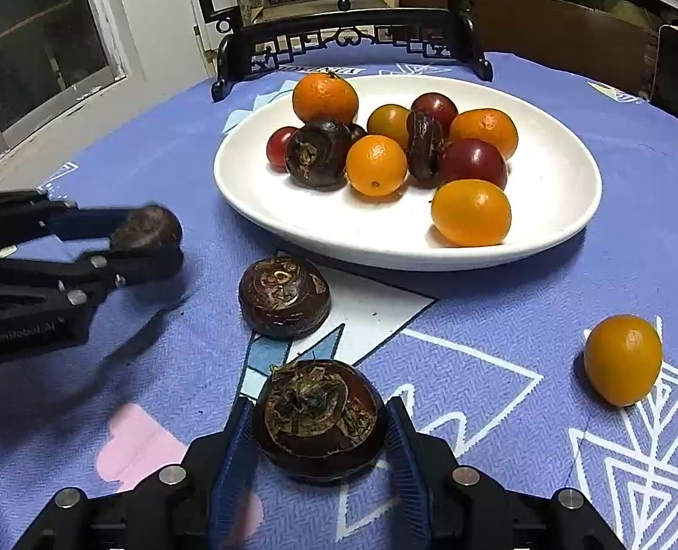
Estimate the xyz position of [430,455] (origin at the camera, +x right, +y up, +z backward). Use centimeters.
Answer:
(2.4, -4.5, -8.3)

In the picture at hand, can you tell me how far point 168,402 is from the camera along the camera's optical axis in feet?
0.46

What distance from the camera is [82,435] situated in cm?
12.8

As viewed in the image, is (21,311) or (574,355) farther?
(574,355)

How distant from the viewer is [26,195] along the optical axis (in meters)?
0.14

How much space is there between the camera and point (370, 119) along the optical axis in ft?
0.78

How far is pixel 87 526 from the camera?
0.05 meters

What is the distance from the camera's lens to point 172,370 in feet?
0.50

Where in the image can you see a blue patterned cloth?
(674, 242)

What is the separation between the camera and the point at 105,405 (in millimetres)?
140

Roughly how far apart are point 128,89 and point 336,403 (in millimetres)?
1451

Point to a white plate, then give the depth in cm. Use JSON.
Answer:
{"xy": [544, 195], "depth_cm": 20.6}

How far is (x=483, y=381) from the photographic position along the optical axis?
13.5 centimetres

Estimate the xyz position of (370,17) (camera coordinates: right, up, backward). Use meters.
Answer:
(0.050, 0.377, -0.434)

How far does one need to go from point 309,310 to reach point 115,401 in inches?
4.05

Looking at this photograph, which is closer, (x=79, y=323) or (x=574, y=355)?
(x=79, y=323)

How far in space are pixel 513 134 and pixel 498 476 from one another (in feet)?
0.65

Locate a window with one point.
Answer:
(9,17)

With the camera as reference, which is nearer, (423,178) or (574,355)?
(574,355)

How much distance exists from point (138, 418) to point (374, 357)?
108mm

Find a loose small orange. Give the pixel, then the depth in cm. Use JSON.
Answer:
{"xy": [621, 360], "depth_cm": 10.4}
